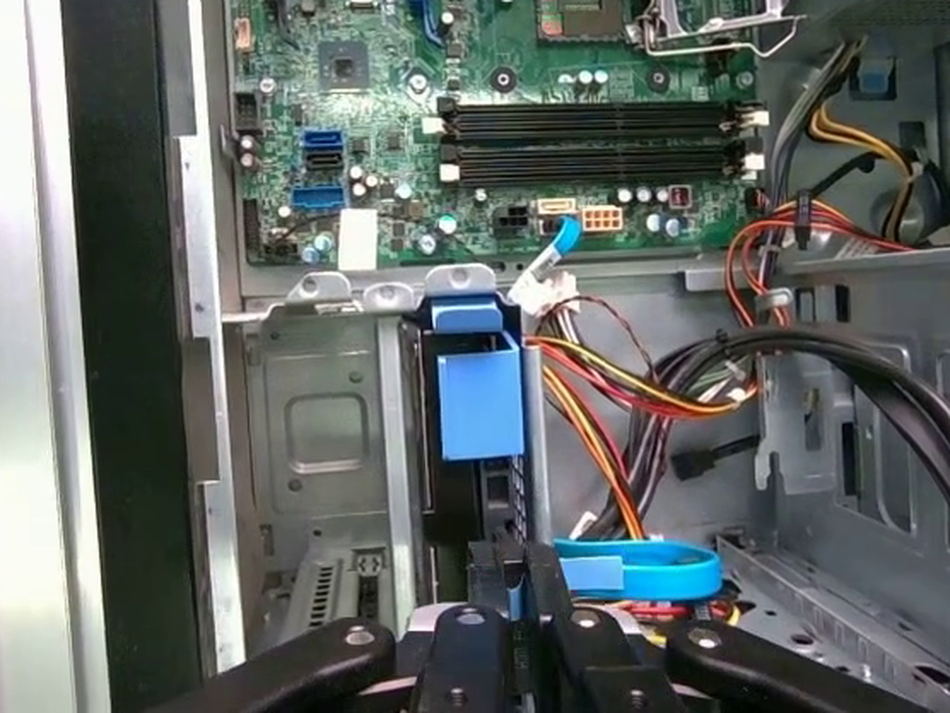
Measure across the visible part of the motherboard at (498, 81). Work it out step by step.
Real size ≈ 24.2 cm
Edges: (233, 81), (754, 81)
Size in the image = 754 − 233 = 521 px
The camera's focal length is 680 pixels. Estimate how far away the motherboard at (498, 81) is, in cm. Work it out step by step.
Distance = focal length × real size ÷ size in the image = 680 × 24.2 ÷ 521 = 31.6 cm
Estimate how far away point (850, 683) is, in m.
0.09
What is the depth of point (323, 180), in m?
0.30
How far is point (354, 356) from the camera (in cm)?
31.5
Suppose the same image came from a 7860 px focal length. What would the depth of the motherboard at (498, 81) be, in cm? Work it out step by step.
Distance = focal length × real size ÷ size in the image = 7860 × 24.2 ÷ 521 = 365.1 cm
